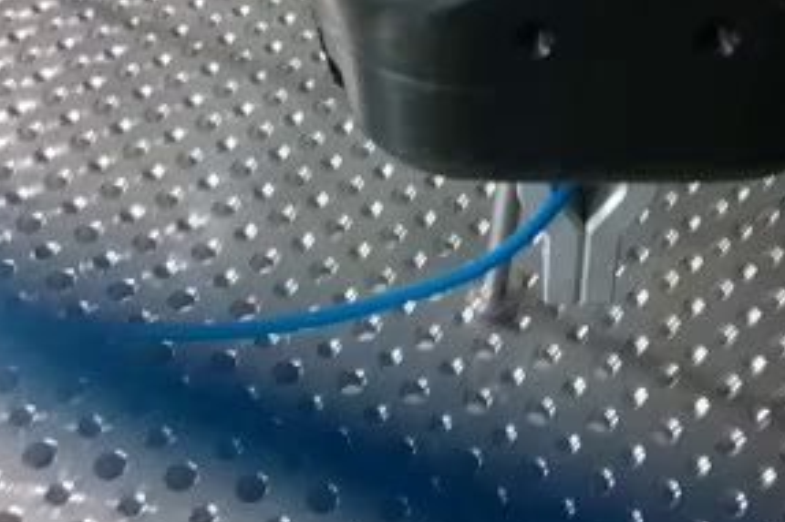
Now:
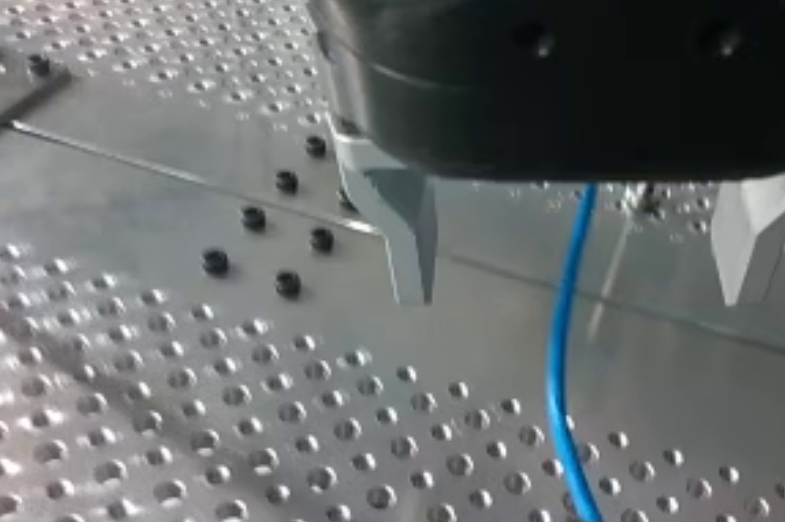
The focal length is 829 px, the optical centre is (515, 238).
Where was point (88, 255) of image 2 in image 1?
out of view
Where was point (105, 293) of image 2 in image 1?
out of view
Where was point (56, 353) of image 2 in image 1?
[104, 8]
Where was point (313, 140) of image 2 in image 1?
out of view
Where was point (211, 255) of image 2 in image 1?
out of view
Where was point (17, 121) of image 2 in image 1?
out of view
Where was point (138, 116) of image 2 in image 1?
out of view
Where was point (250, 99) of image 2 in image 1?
out of view
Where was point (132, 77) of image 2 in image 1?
out of view
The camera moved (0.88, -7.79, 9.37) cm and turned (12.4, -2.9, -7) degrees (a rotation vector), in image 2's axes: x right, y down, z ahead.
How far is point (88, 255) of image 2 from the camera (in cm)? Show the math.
In image 1: out of view, so can't triangulate
Depth ≈ 32.4 cm
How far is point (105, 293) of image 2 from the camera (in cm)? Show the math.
In image 1: out of view, so can't triangulate
Depth ≈ 30.9 cm
